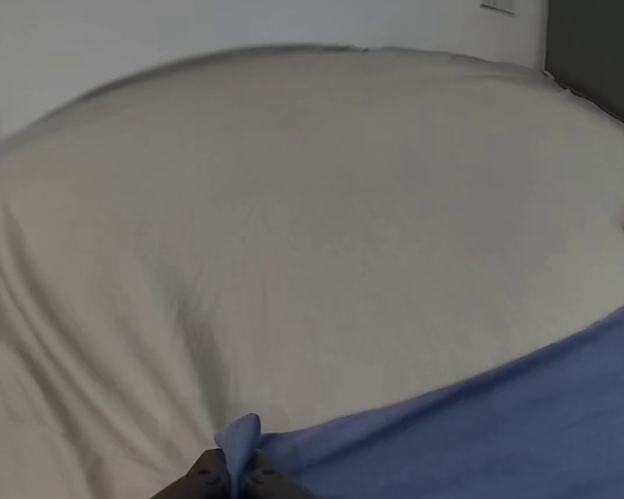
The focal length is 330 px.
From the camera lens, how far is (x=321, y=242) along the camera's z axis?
217mm

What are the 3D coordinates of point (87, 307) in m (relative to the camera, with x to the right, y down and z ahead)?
(-0.144, 0.033, 0.176)

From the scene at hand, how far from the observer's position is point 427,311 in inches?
6.88

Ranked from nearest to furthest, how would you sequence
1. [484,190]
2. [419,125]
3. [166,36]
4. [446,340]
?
[446,340], [484,190], [419,125], [166,36]

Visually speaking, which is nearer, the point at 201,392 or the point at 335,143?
the point at 201,392

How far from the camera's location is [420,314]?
0.173 m

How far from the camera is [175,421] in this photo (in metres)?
0.125

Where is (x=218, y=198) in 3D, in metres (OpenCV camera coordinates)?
(-0.075, -0.044, 0.262)

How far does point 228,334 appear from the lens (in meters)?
0.162

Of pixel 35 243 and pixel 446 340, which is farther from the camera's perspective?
pixel 35 243

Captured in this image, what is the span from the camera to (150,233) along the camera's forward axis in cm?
23.2

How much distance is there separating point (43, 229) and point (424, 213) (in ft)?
1.137

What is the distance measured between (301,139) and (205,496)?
33.3 cm

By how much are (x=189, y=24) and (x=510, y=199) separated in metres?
0.918

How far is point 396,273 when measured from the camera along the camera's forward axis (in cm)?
19.6

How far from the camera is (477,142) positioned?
357mm

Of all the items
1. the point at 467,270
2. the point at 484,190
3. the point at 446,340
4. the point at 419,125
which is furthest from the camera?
the point at 419,125

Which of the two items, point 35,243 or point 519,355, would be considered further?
point 35,243

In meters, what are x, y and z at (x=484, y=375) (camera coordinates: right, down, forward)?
(0.090, 0.057, 0.145)

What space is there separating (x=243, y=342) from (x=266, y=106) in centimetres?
38.5

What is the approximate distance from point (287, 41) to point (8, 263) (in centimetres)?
94.2

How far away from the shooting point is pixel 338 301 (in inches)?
7.06

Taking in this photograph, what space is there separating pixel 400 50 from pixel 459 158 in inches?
32.16
